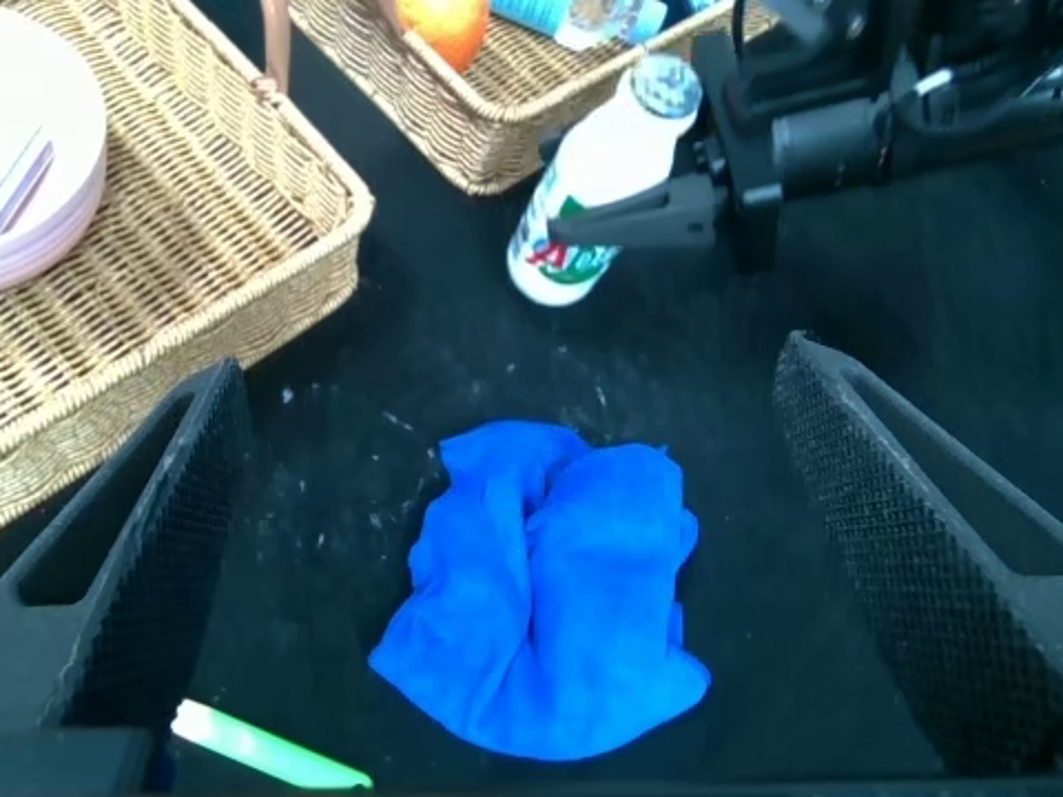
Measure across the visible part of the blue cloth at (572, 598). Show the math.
True size ≈ 12.9 cm
Edge pixels: (411, 564), (684, 623)
Size in pixels = √((684 - 411)² + (623 - 564)²) = 279 px
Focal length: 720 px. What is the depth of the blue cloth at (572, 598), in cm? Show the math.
Distance from the camera = focal length · true size / size in pixels = 720 · 12.9 / 279 = 33.3 cm
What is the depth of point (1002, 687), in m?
0.074
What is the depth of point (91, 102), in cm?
33.2
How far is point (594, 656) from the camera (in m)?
0.302
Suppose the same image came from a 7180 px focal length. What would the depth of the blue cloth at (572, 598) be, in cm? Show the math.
Distance from the camera = focal length · true size / size in pixels = 7180 · 12.9 / 279 = 332.0 cm
